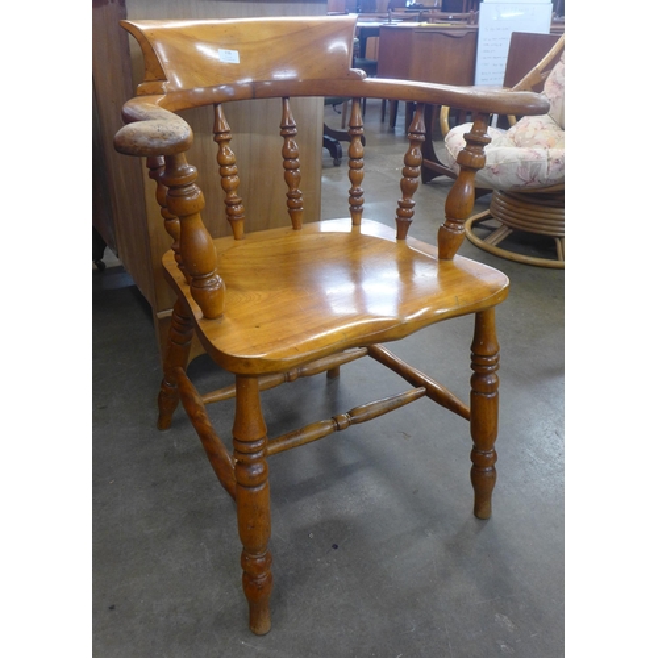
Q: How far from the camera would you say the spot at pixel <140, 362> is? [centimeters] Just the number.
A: 190.3
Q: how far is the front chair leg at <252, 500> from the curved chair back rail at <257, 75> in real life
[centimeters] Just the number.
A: 68.9
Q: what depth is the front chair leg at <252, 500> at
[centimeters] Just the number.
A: 122.2
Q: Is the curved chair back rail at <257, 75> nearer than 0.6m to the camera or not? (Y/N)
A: N
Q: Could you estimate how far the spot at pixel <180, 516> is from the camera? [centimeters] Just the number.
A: 148.3
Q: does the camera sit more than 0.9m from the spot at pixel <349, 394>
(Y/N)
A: Y
